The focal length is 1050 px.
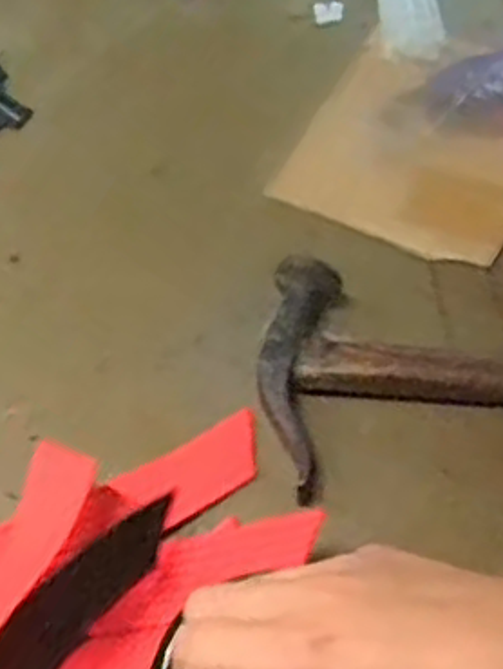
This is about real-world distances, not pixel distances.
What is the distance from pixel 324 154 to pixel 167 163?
9.1 cm

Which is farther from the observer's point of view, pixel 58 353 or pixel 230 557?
pixel 58 353

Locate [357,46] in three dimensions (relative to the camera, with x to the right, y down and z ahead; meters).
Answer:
(0.066, -0.178, 0.657)

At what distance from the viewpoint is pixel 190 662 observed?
1.077ft

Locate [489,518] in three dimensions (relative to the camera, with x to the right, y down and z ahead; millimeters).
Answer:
(111, 86, 485)

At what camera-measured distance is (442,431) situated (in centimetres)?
49.6

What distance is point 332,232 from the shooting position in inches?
22.47

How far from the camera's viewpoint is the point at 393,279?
0.555 meters

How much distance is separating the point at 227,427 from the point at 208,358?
3.8 centimetres

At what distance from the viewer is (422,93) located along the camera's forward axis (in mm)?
598

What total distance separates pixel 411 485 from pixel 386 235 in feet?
0.483

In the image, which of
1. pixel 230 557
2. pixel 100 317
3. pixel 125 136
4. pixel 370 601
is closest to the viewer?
pixel 370 601

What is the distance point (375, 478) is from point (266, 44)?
0.321 m

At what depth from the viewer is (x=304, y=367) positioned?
49.7cm

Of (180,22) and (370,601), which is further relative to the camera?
(180,22)

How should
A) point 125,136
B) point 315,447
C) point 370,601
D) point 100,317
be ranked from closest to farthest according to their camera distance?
1. point 370,601
2. point 315,447
3. point 100,317
4. point 125,136

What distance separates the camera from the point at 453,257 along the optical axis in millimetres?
561

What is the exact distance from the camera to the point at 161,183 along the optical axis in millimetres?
605

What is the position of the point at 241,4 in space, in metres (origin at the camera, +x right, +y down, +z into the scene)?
(-0.006, -0.217, 0.704)

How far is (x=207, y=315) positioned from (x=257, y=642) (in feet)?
0.785

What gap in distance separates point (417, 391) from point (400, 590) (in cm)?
17.8

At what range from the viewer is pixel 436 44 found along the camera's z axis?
2.091 ft

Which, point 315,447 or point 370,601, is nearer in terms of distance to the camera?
point 370,601
